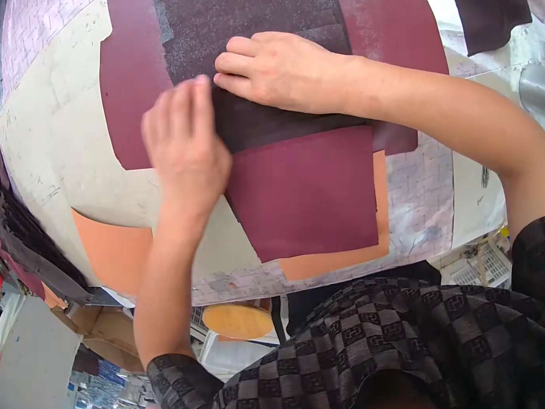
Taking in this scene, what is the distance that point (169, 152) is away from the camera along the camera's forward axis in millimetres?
243

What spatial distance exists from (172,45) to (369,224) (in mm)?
398

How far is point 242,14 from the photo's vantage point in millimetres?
220

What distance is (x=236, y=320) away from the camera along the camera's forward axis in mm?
828

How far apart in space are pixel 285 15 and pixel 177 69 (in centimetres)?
14.9

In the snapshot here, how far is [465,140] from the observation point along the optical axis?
0.549 feet

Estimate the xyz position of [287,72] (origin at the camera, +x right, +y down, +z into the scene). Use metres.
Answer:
(0.012, -0.125, 0.206)

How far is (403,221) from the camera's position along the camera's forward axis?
401 millimetres

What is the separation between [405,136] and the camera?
1.010 feet

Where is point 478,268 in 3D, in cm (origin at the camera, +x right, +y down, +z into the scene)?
(167.5, 55.9, 140.1)

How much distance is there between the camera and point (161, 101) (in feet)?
0.76

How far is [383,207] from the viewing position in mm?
384

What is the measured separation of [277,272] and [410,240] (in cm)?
27.7

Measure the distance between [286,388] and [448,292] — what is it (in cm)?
19.6

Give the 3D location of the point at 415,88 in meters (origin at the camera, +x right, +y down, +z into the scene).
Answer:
(0.131, -0.108, 0.178)

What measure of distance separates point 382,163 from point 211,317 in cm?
83.6

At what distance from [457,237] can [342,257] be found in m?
0.28

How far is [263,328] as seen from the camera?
35.31 inches
